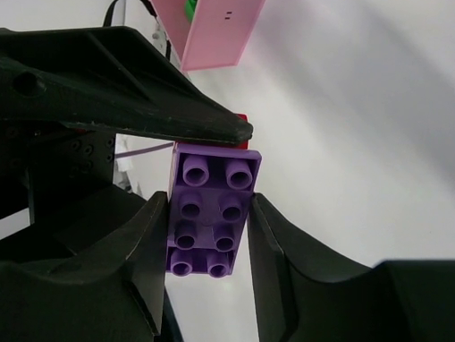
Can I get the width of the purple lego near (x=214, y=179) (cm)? ~2.9 cm
